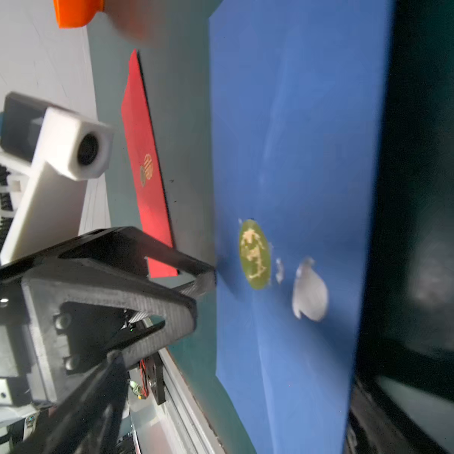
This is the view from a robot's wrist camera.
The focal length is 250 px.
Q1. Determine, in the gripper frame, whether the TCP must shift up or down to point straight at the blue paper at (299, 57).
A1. up

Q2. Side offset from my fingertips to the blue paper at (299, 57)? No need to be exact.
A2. 3 cm to the right

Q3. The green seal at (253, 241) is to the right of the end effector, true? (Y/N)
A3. Y

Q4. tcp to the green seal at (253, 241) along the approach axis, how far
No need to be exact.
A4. 5 cm

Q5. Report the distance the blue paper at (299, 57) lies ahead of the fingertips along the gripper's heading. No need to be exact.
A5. 4 cm

